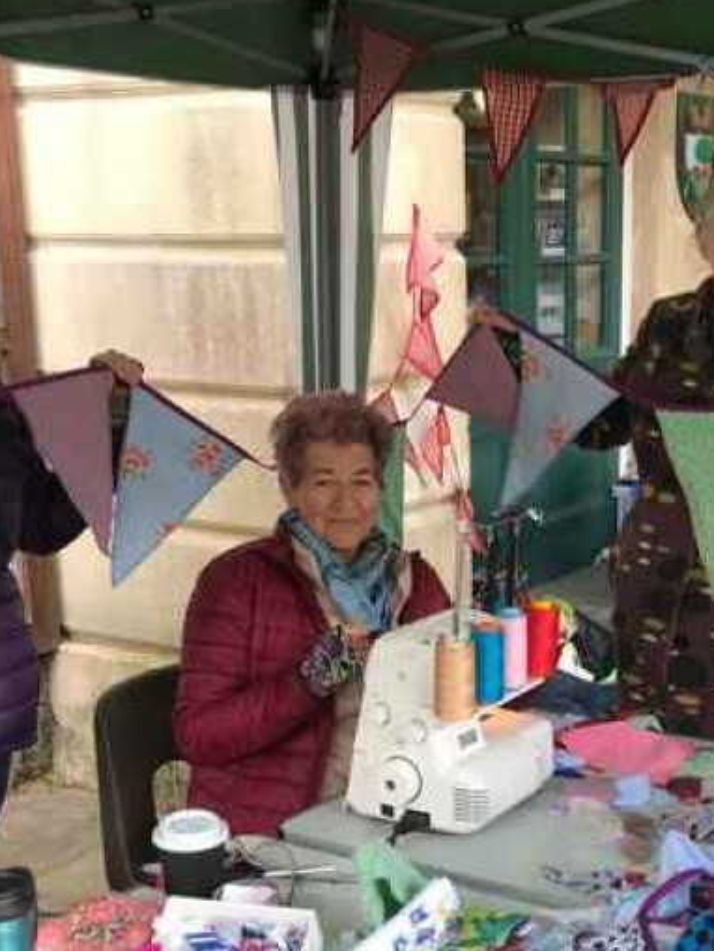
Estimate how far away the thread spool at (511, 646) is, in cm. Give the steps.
Opposite edges: (510, 607), (519, 691)
Actual span ≈ 14.3 cm
Span in pixels = sqrt((519 - 510)^2 + (691 - 607)^2) = 84 px
Focal length ≈ 1450 px
Distance from the camera = focal length * actual span / span in pixels = 1450 * 14.3 / 84 = 246.8 cm
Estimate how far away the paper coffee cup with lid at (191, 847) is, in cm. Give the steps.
Opposite edges: (191, 808), (191, 897)
Actual span ≈ 11.9 cm
Span in pixels = 897 - 808 = 89 px
Distance from the camera = focal length * actual span / span in pixels = 1450 * 11.9 / 89 = 193.9 cm
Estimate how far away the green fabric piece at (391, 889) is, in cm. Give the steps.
Opposite edges: (421, 868), (365, 925)
Actual span ≈ 10.9 cm
Span in pixels = sqrt((421 - 365)^2 + (925 - 868)^2) = 80 px
Distance from the camera = focal length * actual span / span in pixels = 1450 * 10.9 / 80 = 197.6 cm
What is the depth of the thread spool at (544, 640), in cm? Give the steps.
Opposite edges: (541, 600), (545, 678)
Actual span ≈ 13.8 cm
Span in pixels = sqrt((545 - 541)^2 + (678 - 600)^2) = 78 px
Distance from the camera = focal length * actual span / span in pixels = 1450 * 13.8 / 78 = 256.5 cm
